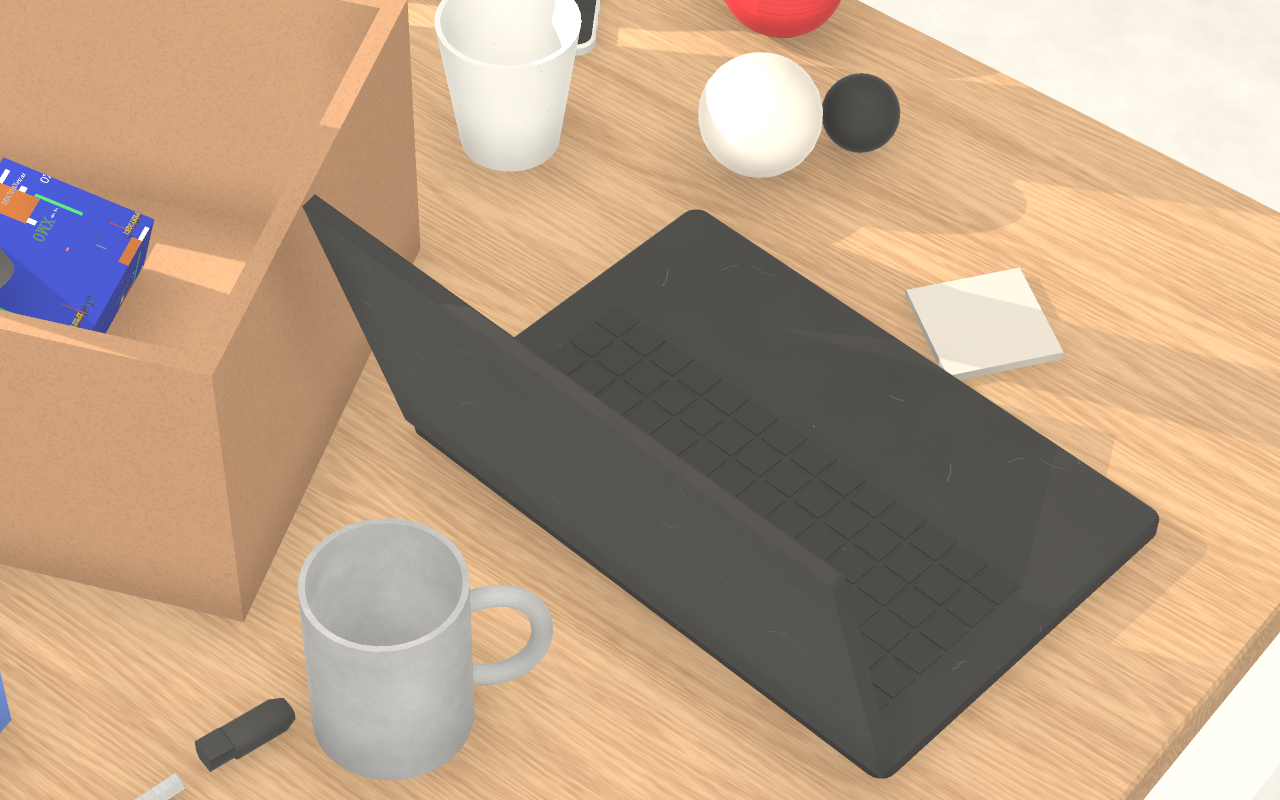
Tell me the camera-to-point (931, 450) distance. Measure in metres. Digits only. 1.47
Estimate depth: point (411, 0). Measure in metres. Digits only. 1.71
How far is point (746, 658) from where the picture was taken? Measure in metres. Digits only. 1.36
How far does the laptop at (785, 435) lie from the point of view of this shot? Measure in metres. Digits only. 1.48
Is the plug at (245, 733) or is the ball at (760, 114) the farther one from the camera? ball
